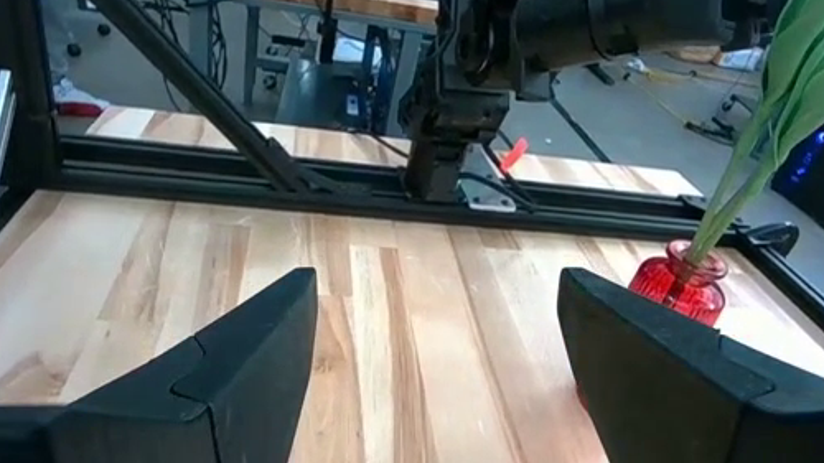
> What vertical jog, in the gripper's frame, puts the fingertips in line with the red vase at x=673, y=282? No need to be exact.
4 inches down.
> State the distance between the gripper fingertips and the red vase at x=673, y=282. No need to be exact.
10 inches.
